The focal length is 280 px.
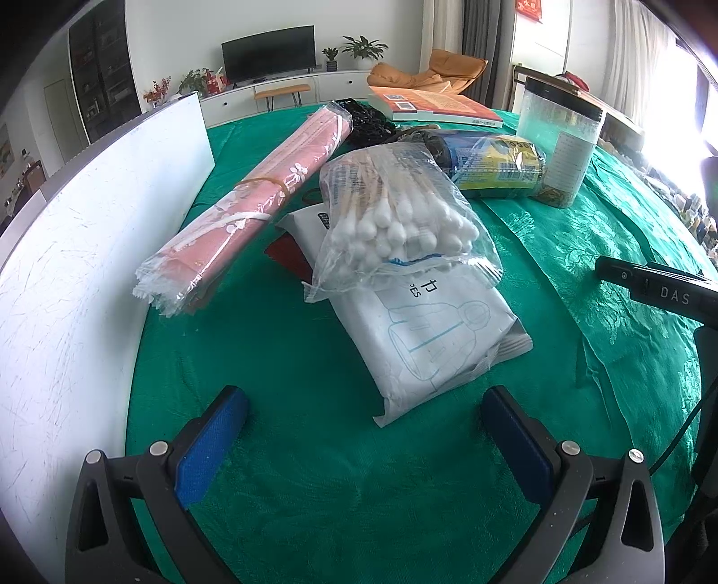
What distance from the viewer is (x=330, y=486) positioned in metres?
0.09

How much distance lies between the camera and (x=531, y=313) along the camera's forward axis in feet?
0.44

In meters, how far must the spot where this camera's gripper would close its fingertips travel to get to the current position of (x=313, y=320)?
0.04

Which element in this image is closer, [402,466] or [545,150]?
[402,466]

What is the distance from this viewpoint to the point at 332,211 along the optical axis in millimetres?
108

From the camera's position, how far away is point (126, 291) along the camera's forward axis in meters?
0.11

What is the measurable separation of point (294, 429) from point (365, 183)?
0.344ft

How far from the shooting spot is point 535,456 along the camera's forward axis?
0.06 meters

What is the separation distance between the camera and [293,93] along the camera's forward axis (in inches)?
73.24

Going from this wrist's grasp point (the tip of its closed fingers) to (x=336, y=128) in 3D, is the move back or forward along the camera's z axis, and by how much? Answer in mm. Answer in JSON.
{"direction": "forward", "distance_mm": 40}

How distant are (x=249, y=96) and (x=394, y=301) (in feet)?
9.02

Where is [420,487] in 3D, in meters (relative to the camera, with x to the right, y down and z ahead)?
(0.022, 0.068, 0.088)

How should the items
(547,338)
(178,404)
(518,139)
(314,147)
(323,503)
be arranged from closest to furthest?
(323,503)
(178,404)
(547,338)
(314,147)
(518,139)

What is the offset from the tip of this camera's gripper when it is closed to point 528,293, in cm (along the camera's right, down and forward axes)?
(10.0, -4.4, 1.4)

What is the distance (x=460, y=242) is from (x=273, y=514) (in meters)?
0.12

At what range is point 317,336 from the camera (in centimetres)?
12.7

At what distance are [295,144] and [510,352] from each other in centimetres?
17.1

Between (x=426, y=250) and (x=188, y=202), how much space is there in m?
0.23

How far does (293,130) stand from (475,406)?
15.15 inches

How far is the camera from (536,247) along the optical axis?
16.9 cm

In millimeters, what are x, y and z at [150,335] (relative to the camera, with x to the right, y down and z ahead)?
(-125, 16, 127)

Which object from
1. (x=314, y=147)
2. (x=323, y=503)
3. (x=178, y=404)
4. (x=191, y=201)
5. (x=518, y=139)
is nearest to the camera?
(x=323, y=503)

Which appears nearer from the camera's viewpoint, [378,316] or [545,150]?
[378,316]

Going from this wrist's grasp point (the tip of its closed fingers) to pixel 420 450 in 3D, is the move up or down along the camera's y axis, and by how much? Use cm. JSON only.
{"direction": "down", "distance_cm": 2.1}

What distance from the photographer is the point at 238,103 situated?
180.6cm

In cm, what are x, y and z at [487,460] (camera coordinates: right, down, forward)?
(5.1, 6.2, 9.2)
